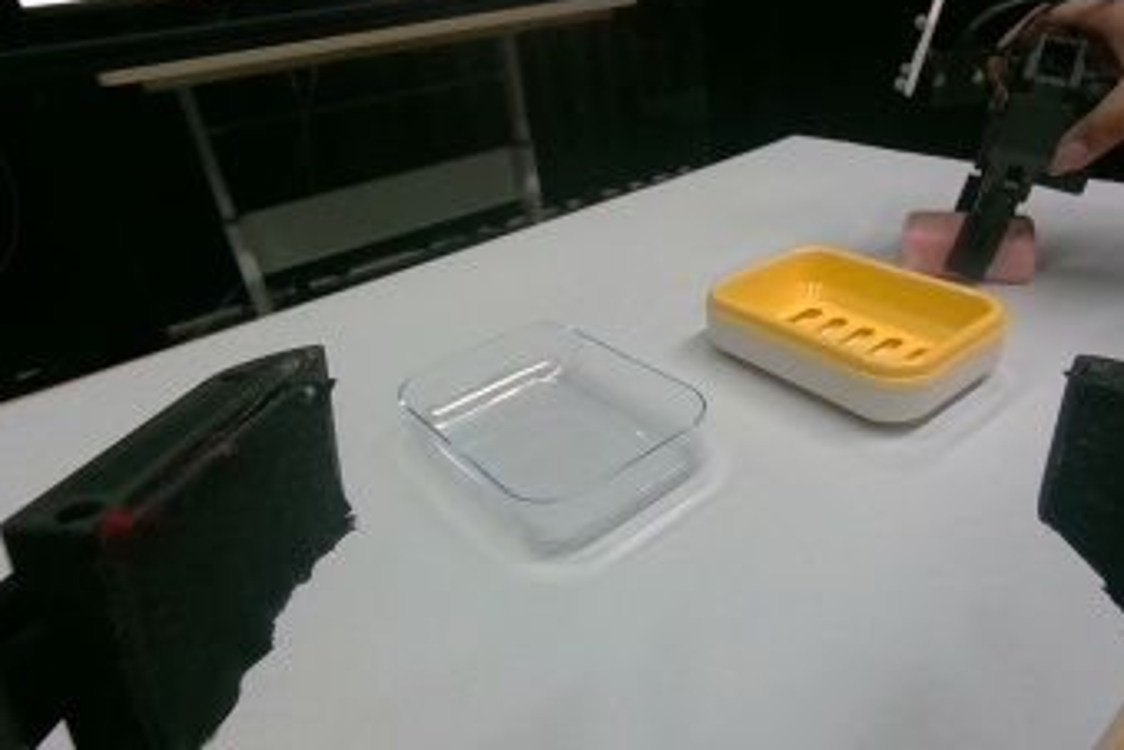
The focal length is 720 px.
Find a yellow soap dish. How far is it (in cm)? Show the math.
Location: (873, 333)
Endpoints: (709, 293), (987, 371)
Apparent span = √((987 - 709)² + (371 - 293)²) = 289 px
Real span ≈ 13.6 cm
Distance = focal length × real span / apparent span = 720 × 13.6 / 289 = 33.9 cm
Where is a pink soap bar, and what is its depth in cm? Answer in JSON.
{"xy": [933, 227], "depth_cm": 44.1}
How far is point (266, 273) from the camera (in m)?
1.771
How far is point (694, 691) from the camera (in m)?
0.218
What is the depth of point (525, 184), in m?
1.948
